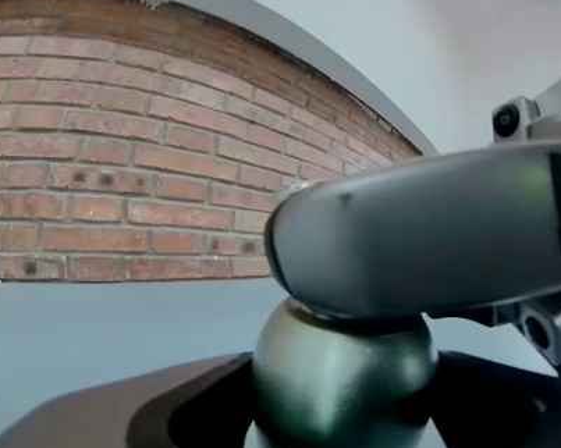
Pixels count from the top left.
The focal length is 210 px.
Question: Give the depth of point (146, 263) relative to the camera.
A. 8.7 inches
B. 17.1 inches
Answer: B

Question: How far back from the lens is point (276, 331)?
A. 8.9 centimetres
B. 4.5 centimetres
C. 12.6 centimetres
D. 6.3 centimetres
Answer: A

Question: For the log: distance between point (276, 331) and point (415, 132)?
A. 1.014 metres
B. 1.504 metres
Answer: A

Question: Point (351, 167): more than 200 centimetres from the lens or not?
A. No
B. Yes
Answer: A

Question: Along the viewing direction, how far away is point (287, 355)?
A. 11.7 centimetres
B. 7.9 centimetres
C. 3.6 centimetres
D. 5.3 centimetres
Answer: B

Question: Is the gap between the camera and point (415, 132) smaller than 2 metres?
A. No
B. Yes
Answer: B

